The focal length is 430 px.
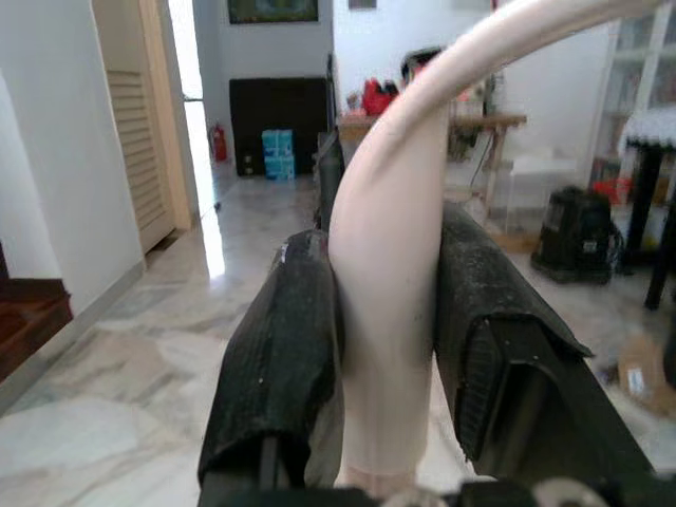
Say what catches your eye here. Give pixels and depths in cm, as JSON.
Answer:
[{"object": "pale curved dustpan handle", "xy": [390, 243], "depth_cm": 6.9}]

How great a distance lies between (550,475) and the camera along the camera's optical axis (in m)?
0.087

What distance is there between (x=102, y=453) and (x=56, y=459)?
97 mm

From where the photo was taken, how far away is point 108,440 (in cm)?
102.1

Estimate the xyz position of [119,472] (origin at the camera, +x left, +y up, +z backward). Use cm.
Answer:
(48.2, -50.3, -94.2)

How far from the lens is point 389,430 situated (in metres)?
0.090

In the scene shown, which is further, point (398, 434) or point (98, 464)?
point (98, 464)

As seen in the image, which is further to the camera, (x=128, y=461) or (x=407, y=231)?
(x=128, y=461)

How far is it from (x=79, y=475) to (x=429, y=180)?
45.66 inches

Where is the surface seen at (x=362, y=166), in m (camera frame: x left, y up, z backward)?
(-0.004, 0.013, -0.069)

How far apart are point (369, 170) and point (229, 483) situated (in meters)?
0.059

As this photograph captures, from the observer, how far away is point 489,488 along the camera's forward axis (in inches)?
2.85

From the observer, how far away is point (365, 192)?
0.228ft

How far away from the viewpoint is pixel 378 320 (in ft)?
0.248

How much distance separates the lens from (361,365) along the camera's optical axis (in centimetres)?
8.1

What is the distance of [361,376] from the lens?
82 millimetres

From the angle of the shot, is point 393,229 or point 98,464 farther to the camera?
point 98,464
